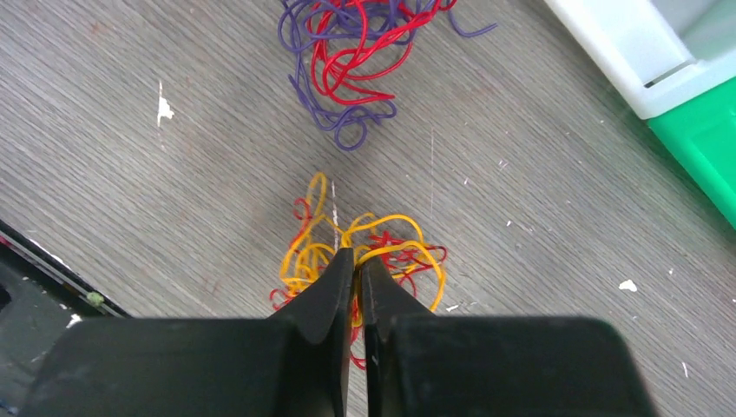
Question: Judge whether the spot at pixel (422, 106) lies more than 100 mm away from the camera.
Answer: yes

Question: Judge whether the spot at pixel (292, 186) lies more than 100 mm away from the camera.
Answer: yes

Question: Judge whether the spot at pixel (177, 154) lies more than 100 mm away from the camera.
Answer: yes

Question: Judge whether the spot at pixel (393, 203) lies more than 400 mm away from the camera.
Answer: no

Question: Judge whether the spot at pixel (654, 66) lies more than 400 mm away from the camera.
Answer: no

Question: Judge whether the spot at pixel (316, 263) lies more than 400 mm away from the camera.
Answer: no

